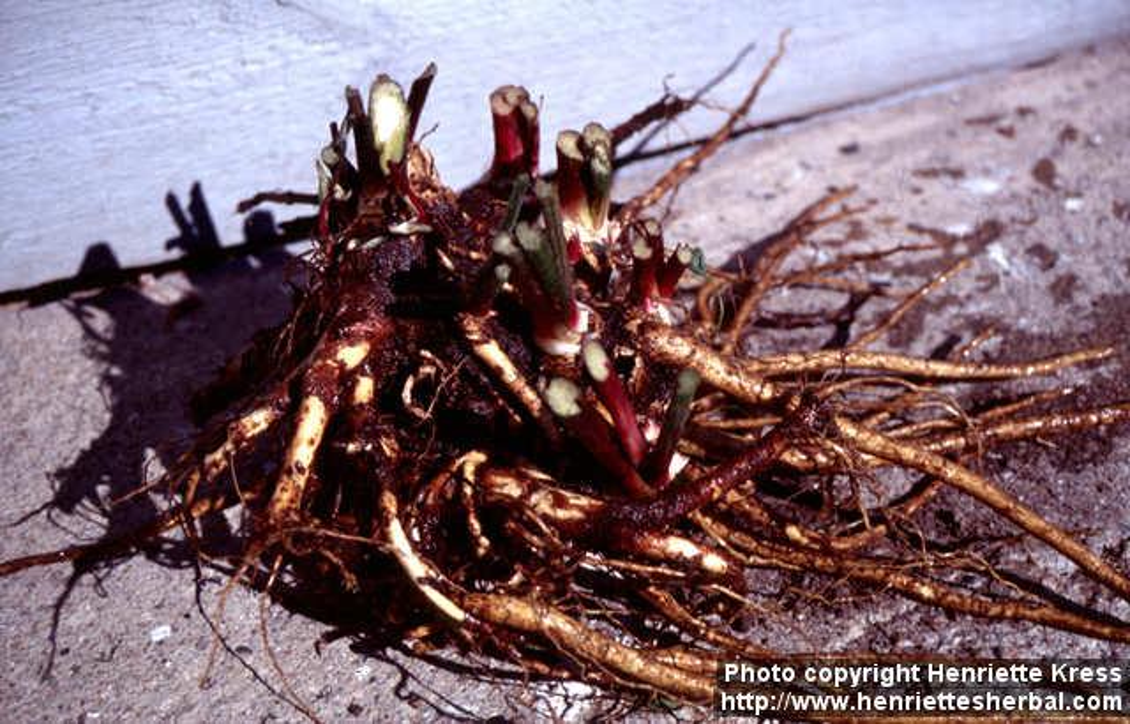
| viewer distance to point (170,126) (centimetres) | 56 |
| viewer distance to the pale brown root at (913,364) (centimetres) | 53 |
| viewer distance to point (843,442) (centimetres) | 47 |
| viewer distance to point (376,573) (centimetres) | 48 |
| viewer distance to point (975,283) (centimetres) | 60 |
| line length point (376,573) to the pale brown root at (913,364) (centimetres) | 22 |
